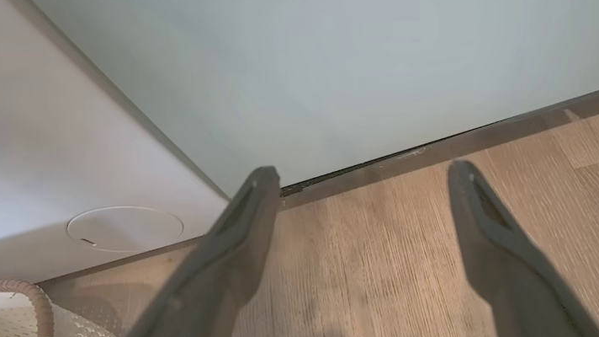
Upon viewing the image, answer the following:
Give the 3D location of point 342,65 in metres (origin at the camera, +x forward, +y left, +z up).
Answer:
(0.312, -0.033, 0.079)

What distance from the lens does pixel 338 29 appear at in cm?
28.2

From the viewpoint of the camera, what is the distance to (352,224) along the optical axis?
494 mm

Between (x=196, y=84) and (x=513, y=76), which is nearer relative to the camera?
(x=196, y=84)

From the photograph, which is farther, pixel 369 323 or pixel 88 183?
pixel 369 323

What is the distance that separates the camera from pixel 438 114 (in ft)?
1.248

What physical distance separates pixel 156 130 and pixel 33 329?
309mm

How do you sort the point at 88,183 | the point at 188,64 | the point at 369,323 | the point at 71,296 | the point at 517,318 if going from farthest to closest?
the point at 71,296 → the point at 369,323 → the point at 88,183 → the point at 188,64 → the point at 517,318

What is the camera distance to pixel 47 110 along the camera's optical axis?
31.7 cm

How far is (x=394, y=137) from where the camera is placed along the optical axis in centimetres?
40.2

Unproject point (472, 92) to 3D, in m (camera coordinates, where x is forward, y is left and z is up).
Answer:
(0.358, -0.159, 0.069)

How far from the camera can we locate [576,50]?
32.8 cm

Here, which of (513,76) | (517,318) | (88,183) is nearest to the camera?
(517,318)

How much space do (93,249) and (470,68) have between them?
0.448 meters

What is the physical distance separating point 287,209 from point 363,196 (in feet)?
0.319

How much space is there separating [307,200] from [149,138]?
0.227m

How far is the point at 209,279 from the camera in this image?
0.079 m

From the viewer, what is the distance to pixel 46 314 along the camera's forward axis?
0.387 metres

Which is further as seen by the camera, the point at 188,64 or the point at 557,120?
the point at 557,120

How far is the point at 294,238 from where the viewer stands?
510 mm

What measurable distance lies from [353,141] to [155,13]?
210 millimetres

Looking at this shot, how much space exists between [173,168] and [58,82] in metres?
0.124

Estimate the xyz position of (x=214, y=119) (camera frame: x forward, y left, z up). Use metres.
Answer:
(0.346, 0.068, 0.040)
